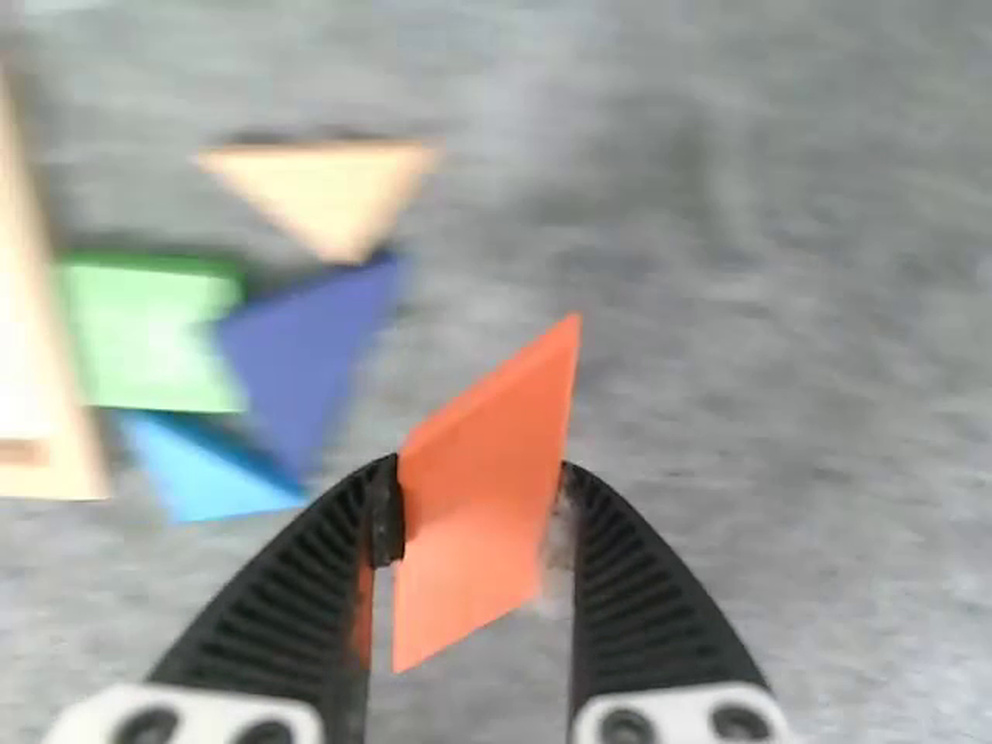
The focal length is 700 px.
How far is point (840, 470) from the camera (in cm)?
17.8
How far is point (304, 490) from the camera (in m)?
0.181
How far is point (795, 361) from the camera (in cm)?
16.6
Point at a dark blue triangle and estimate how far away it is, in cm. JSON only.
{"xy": [295, 344], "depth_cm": 15.7}
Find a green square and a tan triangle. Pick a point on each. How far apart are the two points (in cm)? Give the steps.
Green square: pixel (143, 310), depth ≈ 15.7 cm
Tan triangle: pixel (335, 194), depth ≈ 14.8 cm
Difference across the image ≈ 5.1 cm
Depth difference = 15.7 − 14.8 = 0.9 cm
Total distance = √(difference across the image² + depth difference²) = √(5.1² + 0.9²) = 5.2 cm
